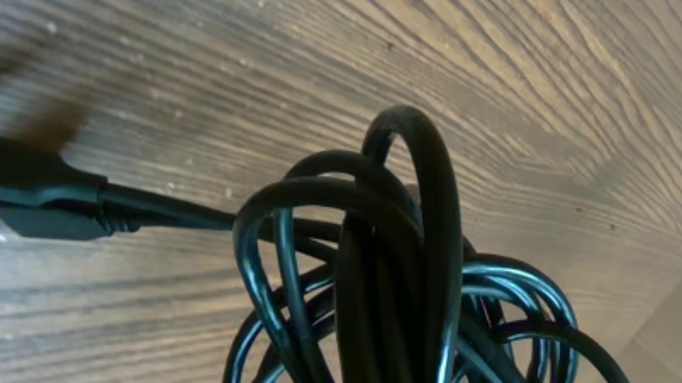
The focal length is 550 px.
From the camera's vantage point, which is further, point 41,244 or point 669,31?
point 669,31

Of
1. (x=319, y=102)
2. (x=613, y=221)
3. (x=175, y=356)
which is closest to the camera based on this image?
(x=319, y=102)

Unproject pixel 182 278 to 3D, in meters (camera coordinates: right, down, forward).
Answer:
(-0.060, 0.034, 0.219)

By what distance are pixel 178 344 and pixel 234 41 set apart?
0.432ft

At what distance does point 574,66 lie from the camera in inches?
11.28

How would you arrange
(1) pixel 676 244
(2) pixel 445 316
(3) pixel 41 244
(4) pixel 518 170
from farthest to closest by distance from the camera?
(1) pixel 676 244
(4) pixel 518 170
(3) pixel 41 244
(2) pixel 445 316

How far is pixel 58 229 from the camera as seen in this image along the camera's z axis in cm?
15.4

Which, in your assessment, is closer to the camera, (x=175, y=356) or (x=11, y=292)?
(x=11, y=292)

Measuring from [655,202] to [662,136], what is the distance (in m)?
0.109

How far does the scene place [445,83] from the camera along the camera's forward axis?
23.8 centimetres

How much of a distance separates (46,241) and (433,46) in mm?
152

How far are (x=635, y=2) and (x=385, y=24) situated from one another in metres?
0.168

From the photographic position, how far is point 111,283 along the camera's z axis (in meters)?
0.202

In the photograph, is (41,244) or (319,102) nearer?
(41,244)

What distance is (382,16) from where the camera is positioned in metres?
0.200

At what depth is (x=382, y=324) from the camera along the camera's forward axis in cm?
7.9

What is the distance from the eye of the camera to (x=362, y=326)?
0.079 m

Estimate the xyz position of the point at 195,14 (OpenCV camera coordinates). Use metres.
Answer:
(-0.040, -0.050, 0.165)

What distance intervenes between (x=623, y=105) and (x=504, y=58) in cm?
14.5

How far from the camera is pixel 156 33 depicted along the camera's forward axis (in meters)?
0.162

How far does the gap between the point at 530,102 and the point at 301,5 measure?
0.494 feet

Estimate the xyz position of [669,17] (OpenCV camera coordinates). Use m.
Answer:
(0.197, -0.105, 0.313)

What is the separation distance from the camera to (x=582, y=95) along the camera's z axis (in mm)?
307
